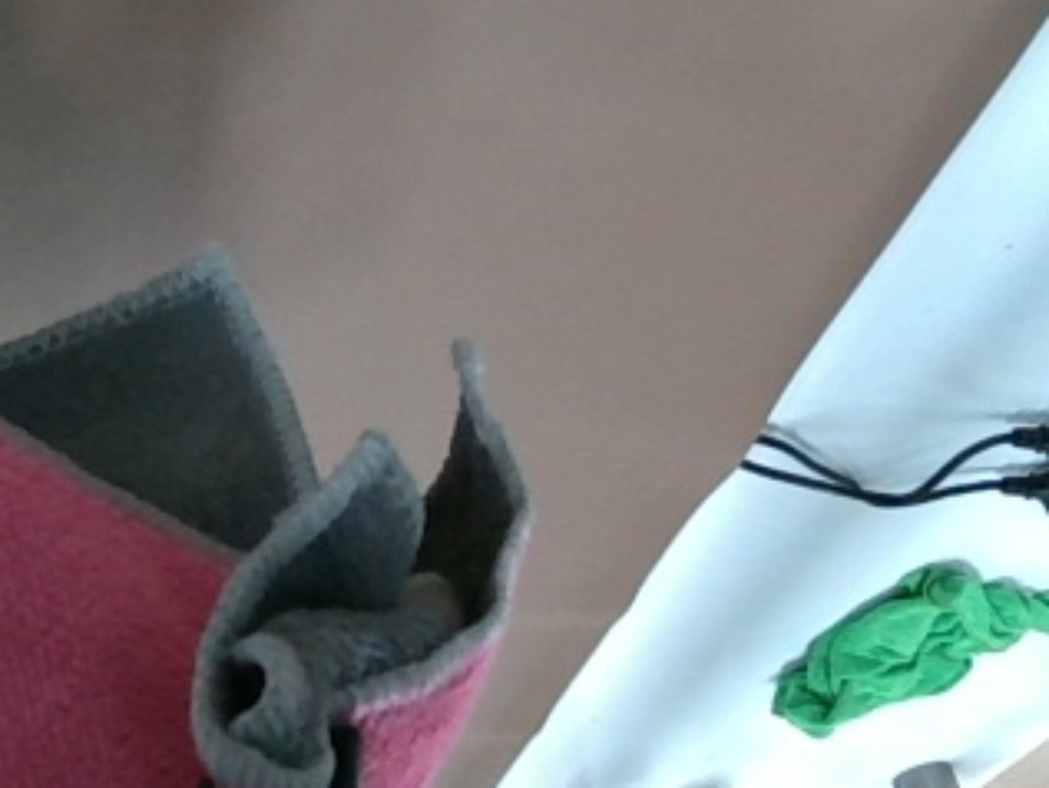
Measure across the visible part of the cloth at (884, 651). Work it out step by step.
Physical size ≈ 21.4 cm
Opposite edges: (772, 705), (1020, 587)
Apparent size = √((1020 − 772)² + (705 − 587)²) = 275 px
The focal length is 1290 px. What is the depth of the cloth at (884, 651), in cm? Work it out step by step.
Depth = focal length × physical size ÷ apparent size = 1290 × 21.4 ÷ 275 = 100.4 cm
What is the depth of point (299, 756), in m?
0.141
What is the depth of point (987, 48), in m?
0.551
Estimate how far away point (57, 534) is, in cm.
18.5
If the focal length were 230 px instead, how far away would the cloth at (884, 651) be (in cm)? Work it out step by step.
Depth = focal length × physical size ÷ apparent size = 230 × 21.4 ÷ 275 = 17.9 cm
